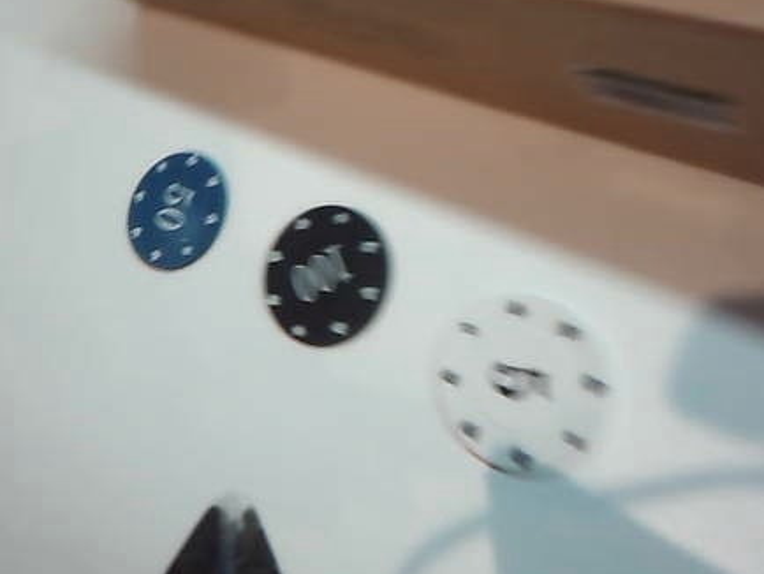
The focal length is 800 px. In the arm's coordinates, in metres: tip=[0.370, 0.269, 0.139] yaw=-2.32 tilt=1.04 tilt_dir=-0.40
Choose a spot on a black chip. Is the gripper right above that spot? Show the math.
Black chip: at (328, 275)
Where the gripper would land: (495, 527)
Offset right in the image ≈ -0.042 m
Offset up in the image ≈ 0.062 m
Image right, in the arm's axes = (cos(yaw), sin(yaw)) = (cos(-2.32), sin(-2.32)) = (-0.681, -0.732)
Image up, in the arm's axes = (-sin(yaw), cos(yaw)) = (0.732, -0.681)
Move = offset right × image right + offset up × image up = -0.042 × (-0.681, -0.732) + 0.062 × (0.732, -0.681) = (0.074, -0.011) m
New position = tip + move = (0.370, 0.269) + (0.074, -0.011) = (0.444, 0.258) m
Distance to move = √(0.074² + (-0.011)²) = 0.075 m
Lined up (within 0.02 m)? 0.075 ≥ 0.02, so no
